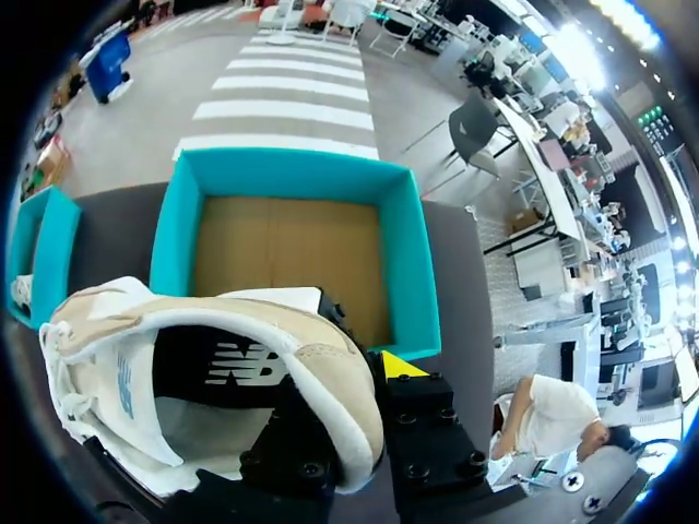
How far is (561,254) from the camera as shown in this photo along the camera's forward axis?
1.38 m

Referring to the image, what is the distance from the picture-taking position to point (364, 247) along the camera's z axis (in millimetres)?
441

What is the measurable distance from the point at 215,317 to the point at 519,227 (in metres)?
2.39

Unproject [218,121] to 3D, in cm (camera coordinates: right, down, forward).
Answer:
(-104.7, -105.4, 115.2)

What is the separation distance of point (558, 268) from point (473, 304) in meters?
1.61

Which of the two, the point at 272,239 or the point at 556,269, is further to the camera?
the point at 556,269

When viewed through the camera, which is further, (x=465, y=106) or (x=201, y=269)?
(x=465, y=106)

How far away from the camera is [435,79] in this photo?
7.952 feet

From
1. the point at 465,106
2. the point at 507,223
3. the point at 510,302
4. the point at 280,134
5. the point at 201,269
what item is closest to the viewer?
the point at 201,269

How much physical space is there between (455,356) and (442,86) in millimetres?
3550

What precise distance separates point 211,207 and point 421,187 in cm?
156.5

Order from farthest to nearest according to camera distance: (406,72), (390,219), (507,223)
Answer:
(406,72) → (507,223) → (390,219)

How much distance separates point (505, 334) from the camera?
1486mm

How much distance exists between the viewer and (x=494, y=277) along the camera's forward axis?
1.70 metres

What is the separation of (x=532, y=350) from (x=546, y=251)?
99.9 cm

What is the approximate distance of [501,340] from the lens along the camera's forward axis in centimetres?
147.7

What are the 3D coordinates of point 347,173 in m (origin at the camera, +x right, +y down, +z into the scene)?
(-0.028, -0.156, 0.353)

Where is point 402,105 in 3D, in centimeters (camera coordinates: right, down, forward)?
(37.8, -164.3, 187.4)

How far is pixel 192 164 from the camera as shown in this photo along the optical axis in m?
0.25

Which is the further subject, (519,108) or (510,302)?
(519,108)

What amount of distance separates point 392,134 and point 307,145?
2.511ft

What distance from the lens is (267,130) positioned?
4.163 feet

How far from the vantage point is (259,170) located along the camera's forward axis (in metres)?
0.31
